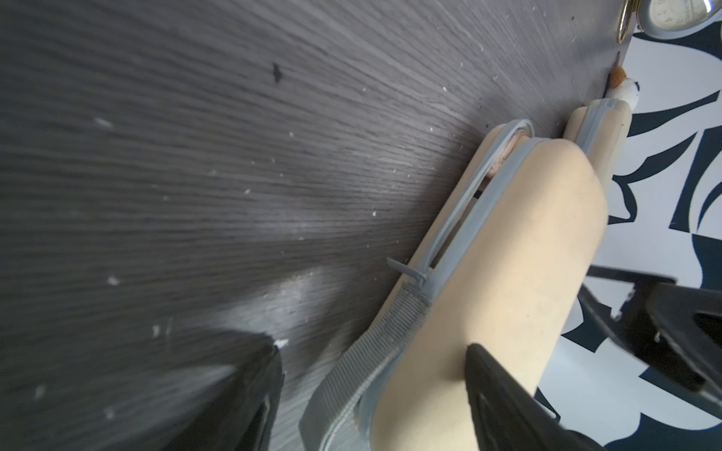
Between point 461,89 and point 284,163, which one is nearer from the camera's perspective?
point 284,163

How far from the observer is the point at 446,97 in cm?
12.1

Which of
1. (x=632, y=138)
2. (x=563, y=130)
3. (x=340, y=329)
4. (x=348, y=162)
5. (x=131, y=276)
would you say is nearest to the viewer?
(x=131, y=276)

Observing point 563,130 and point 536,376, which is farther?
point 563,130

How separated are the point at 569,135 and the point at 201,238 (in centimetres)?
34.2

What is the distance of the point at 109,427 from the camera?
66 millimetres

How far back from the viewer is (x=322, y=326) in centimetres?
10.8

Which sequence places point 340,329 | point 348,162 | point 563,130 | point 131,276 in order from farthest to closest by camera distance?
point 563,130 → point 340,329 → point 348,162 → point 131,276

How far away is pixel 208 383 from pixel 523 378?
0.135m

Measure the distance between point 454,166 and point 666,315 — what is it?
7.86 inches

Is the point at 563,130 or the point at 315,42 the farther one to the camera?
the point at 563,130

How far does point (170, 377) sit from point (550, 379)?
752 mm

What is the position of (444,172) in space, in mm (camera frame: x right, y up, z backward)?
(42, 23, -138)

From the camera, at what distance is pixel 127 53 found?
0.051m

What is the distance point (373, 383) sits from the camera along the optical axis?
0.101 metres

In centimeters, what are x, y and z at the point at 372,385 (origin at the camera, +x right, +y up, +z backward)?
(0.2, -6.3, -10.1)

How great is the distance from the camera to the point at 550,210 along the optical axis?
11.7cm

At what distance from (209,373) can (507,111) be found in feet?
0.668

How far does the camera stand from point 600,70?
0.325 metres

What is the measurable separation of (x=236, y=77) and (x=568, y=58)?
0.289 metres

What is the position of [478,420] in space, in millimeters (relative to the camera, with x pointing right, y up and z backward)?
(36, -62, -82)

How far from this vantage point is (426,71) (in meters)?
0.108

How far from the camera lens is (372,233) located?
113 mm
